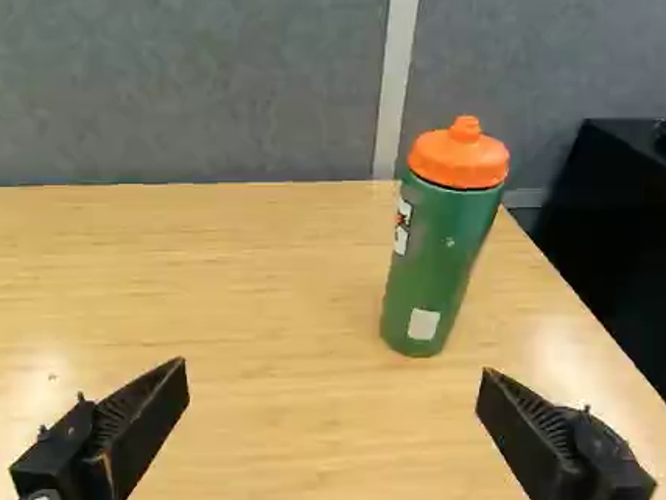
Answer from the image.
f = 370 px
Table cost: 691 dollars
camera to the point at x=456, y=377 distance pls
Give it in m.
0.336 m.
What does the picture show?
A green bottle with an orange lid stands on a light wooden table in front of a grey partition, with two black gripper fingers in the foreground.
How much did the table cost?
691 dollars
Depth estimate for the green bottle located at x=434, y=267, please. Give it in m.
0.290 m.
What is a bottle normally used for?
It is used for carrying and drinking liquids.
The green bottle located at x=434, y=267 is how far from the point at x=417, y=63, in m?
0.439 m.
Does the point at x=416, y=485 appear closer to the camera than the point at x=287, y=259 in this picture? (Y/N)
Y.
